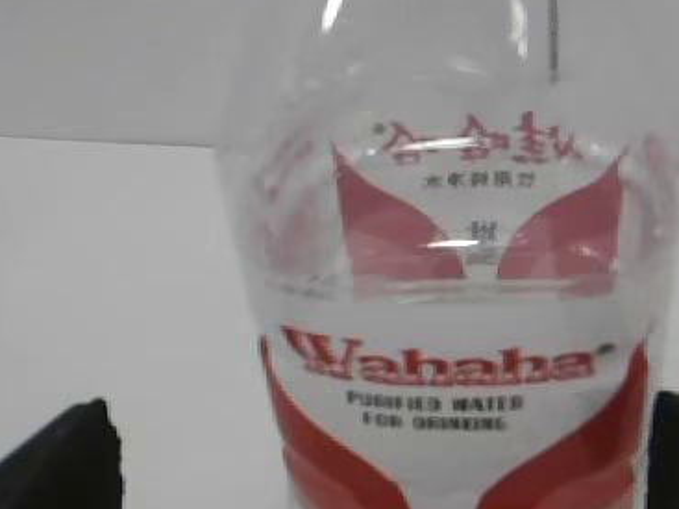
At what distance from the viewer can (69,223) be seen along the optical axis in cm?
43.4

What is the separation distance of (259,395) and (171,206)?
0.148 meters

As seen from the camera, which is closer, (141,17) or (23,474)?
(23,474)

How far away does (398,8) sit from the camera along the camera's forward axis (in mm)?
407

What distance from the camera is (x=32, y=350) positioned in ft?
1.169

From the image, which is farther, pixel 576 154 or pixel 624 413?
pixel 576 154

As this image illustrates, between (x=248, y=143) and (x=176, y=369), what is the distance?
0.553 feet

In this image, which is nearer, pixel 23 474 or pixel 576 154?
pixel 23 474

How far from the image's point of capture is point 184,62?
0.457 m

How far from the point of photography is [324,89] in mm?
437

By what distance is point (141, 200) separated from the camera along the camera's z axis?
442 millimetres

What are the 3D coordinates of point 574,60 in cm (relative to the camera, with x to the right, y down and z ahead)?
(10.3, -8.5, 39.5)

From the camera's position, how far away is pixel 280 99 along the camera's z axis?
449 mm

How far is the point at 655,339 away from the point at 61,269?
24.9 cm

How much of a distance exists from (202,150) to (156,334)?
0.497ft

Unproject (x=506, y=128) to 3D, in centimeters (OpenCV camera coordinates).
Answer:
(7.7, -5.8, 41.8)

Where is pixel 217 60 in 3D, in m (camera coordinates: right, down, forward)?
(-0.059, -0.095, 0.451)

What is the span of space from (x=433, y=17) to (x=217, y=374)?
18.8cm

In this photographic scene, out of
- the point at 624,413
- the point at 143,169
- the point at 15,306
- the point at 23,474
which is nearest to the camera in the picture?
the point at 23,474

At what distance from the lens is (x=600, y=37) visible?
15.21 inches

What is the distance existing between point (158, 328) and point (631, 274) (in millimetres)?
183

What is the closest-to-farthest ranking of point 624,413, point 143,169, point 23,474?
point 23,474, point 624,413, point 143,169

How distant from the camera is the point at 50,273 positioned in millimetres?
400
